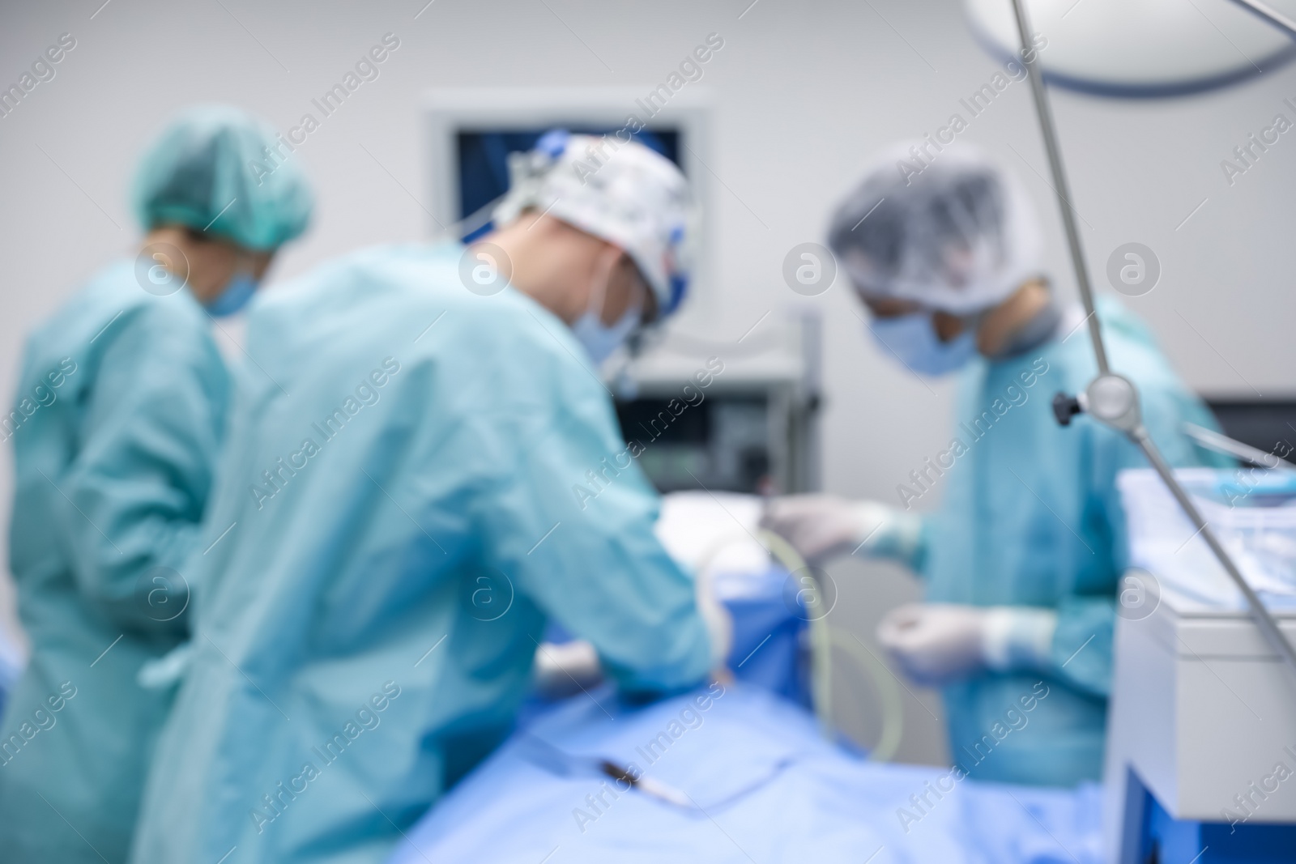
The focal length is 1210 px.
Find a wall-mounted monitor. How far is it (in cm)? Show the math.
Location: (539, 110)
Opposite edges: (428, 142), (708, 151)
Apparent size = sqrt((708 - 428)**2 + (151 - 142)**2) = 280 px
Real size ~ 46.5 cm
Distance = focal length * real size / apparent size = 1210 * 46.5 / 280 = 200.9 cm
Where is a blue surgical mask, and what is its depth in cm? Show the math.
Location: (923, 343)
Opposite edges: (868, 328), (971, 358)
Apparent size = sqrt((971 - 868)**2 + (358 - 328)**2) = 107 px
Real size ~ 15.0 cm
Distance = focal length * real size / apparent size = 1210 * 15.0 / 107 = 169.6 cm
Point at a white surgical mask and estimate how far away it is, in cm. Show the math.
Location: (600, 330)
Opposite edges: (590, 356), (609, 271)
Apparent size = sqrt((609 - 590)**2 + (356 - 271)**2) = 87 px
Real size ~ 10.5 cm
Distance = focal length * real size / apparent size = 1210 * 10.5 / 87 = 146.0 cm
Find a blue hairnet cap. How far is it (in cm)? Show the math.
Location: (223, 179)
Opposite edges: (142, 158), (314, 203)
Apparent size = sqrt((314 - 142)**2 + (203 - 158)**2) = 178 px
Real size ~ 25.7 cm
Distance = focal length * real size / apparent size = 1210 * 25.7 / 178 = 174.7 cm
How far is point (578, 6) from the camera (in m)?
2.61
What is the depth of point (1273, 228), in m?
2.56
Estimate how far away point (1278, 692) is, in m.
0.94
